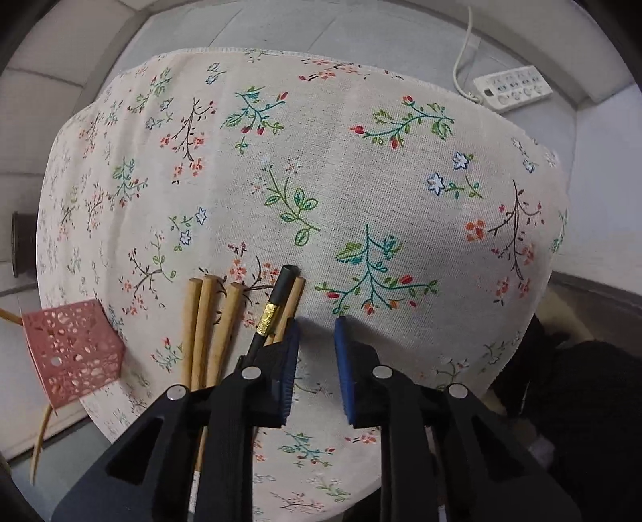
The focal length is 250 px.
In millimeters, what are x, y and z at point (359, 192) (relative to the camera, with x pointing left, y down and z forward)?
(-20, -35, 113)

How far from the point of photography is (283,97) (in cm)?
11.5

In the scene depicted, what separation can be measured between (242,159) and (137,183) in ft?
0.332

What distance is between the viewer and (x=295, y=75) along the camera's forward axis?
0.112 metres

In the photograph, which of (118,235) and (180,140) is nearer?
(180,140)

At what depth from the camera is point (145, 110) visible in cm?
13.7

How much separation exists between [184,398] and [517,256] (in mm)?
158

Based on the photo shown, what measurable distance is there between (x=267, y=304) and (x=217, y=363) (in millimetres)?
60

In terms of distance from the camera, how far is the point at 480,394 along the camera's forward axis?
11.3 cm

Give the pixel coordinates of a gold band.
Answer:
(272, 308)

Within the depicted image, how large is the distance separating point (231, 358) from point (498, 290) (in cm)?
16.0

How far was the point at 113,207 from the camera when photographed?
0.157 meters

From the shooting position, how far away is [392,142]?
10.6 centimetres

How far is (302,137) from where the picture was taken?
0.380ft

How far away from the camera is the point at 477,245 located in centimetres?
10.2

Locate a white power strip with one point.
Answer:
(513,86)

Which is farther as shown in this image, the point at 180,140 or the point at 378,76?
the point at 180,140

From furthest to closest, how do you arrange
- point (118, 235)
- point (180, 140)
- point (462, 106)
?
point (118, 235)
point (180, 140)
point (462, 106)

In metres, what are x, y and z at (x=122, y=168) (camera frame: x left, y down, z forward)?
(0.166, -0.084, 0.150)
